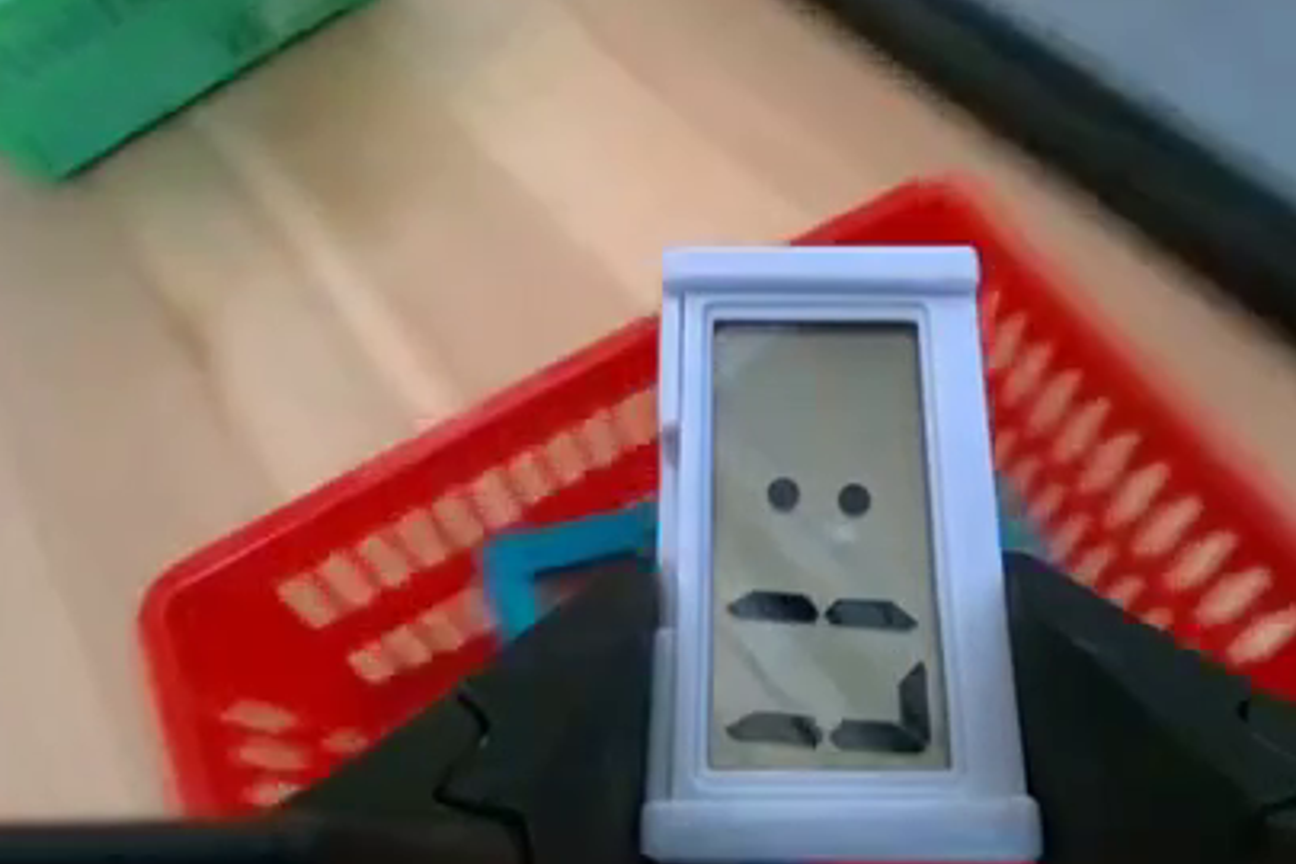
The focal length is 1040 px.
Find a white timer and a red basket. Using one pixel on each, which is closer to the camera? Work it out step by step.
White timer: at (836, 686), depth ≈ 9.7 cm
Red basket: at (315, 625), depth ≈ 17.7 cm
Comparison: 9.7 < 17.7
Closer to the camera: white timer
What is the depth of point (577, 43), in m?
0.30
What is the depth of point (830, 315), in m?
0.11
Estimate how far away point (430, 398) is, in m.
0.24
